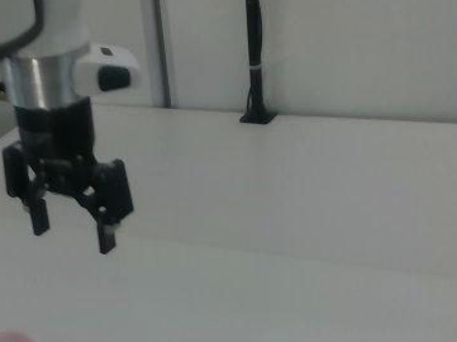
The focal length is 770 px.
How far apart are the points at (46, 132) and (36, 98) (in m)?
0.037
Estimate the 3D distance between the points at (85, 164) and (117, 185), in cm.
3.8
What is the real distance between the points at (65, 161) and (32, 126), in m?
0.054
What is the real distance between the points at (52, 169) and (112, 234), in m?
0.091
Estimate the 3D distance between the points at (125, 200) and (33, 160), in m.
0.107
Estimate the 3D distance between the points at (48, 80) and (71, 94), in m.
0.026
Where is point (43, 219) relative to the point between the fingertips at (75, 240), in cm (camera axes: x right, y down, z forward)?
-3.7, -2.3, 1.4
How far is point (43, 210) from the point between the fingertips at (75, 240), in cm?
5.0
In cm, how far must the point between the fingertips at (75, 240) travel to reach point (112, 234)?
6.0
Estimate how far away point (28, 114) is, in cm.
73.1
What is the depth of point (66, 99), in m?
0.710
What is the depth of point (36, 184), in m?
0.801
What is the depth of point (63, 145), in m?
0.739
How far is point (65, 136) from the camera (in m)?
0.734
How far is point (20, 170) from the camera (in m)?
0.827
